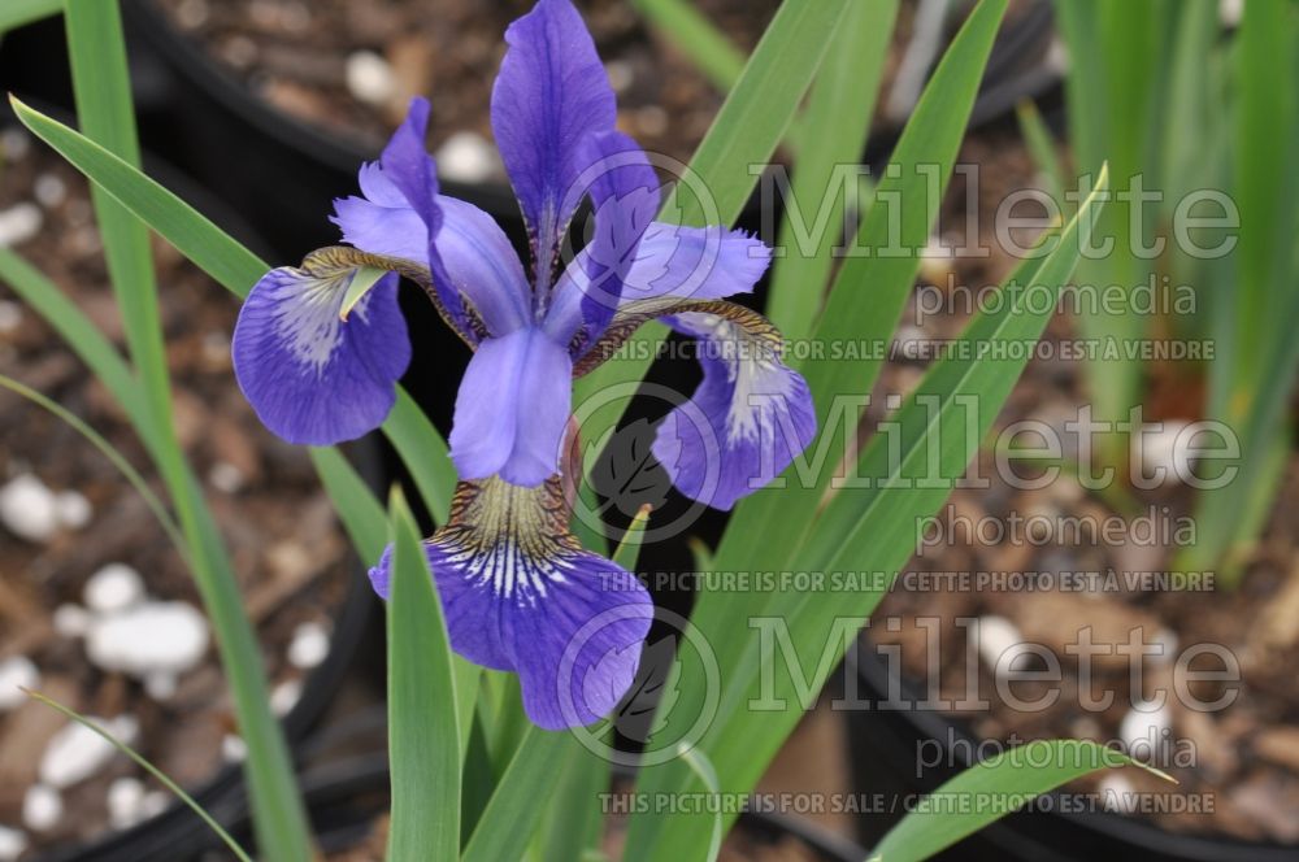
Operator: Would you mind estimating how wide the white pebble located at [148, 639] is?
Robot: 0.4 inches
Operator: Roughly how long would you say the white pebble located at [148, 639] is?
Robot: 0.7 inches
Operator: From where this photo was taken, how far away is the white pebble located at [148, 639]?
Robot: 11.7 inches
